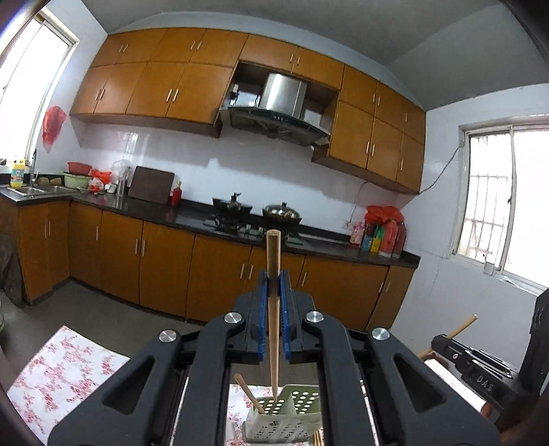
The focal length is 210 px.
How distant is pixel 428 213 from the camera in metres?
1.671

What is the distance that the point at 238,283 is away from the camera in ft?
4.606

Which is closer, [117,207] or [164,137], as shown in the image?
[117,207]

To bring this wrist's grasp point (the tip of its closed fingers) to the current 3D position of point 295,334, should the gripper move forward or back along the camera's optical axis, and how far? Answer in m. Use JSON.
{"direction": "back", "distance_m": 0.058}

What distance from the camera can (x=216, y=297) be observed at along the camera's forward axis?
1394 mm

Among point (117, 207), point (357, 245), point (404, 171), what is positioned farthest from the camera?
point (357, 245)

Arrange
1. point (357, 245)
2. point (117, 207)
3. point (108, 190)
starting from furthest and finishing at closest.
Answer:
point (357, 245), point (108, 190), point (117, 207)

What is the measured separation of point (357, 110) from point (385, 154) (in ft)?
1.574

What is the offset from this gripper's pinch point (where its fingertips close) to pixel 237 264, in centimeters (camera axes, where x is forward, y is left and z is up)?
(125.1, 24.3, -24.0)

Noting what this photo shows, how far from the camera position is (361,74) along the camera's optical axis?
5.017 ft

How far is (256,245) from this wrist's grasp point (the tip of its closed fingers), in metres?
1.266

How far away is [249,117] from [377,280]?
1666 millimetres

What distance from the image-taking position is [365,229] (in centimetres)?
203.6

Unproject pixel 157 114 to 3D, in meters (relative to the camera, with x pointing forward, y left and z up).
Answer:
(1.312, 0.905, 0.847)

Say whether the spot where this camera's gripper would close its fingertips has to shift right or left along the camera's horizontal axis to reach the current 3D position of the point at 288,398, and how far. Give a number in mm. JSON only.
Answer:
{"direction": "right", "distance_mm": 25}

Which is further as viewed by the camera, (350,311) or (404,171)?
(404,171)

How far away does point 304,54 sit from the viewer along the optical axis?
1.422 m

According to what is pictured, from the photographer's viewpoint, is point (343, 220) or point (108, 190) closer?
point (108, 190)

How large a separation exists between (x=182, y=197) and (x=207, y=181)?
0.276 m

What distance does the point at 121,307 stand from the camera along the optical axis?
123.3 centimetres

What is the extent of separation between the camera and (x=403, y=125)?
1677 mm

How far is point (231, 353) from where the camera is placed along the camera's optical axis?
2.49 inches

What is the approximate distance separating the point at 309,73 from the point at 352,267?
5.401 feet

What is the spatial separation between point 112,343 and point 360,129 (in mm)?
2468

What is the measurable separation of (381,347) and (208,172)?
75.82 inches

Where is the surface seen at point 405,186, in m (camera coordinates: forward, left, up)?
(1.780, -1.294, 0.361)

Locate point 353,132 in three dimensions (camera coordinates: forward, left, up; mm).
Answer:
(1601, -680, 768)
